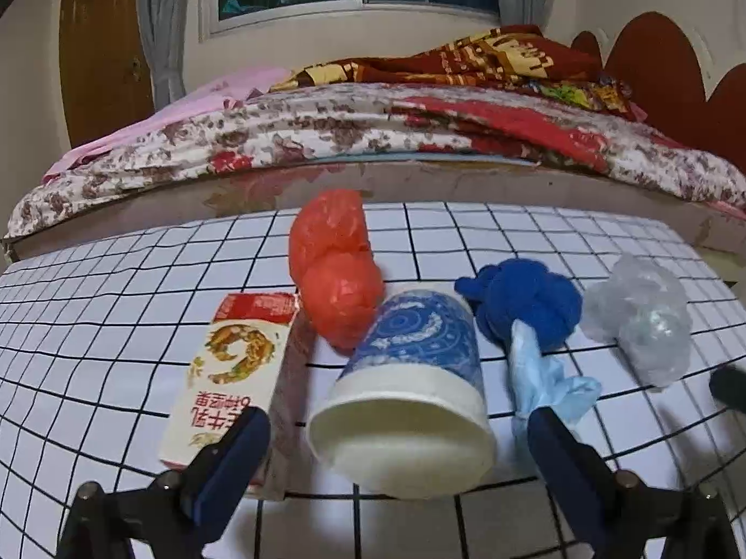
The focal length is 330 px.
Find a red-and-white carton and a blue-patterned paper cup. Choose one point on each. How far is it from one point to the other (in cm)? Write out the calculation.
Red-and-white carton: at (226, 373), depth ≈ 14.0 cm
Blue-patterned paper cup: at (405, 395), depth ≈ 9.3 cm
Gap in the image plane ≈ 8.2 cm
Depth gap = 14.0 - 9.3 = 4.7 cm
Straight-line distance = sqrt(gap in the image plane^2 + depth gap^2) = sqrt(8.2^2 + 4.7^2) = 9.5 cm
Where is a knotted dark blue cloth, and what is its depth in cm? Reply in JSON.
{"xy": [524, 308], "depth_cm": 16.7}
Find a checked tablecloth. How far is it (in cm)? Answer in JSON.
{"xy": [460, 541], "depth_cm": 11.7}
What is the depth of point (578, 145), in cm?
37.5
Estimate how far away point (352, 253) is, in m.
0.176
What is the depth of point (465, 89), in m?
0.734
